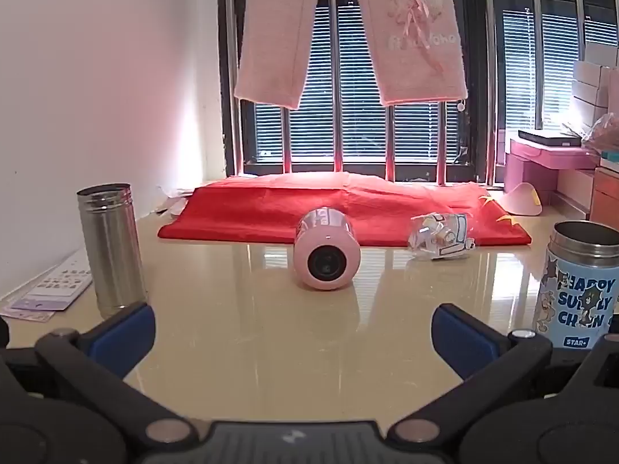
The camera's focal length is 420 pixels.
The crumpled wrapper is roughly 0.061 meters across.
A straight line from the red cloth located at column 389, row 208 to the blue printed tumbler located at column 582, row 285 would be 0.497 meters long.
